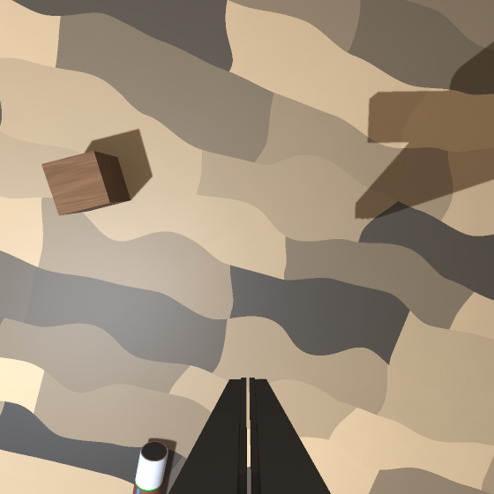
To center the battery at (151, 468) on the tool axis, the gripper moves 6.2 cm left and 11.9 cm down.
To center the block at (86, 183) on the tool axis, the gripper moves 8.2 cm left and 6.3 cm up.
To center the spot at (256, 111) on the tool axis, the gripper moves 0.6 cm right and 10.6 cm up.
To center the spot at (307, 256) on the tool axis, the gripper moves 3.9 cm right and 1.8 cm up.
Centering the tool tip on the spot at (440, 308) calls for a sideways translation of 13.0 cm right.
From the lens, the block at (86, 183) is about 17.9 cm away.
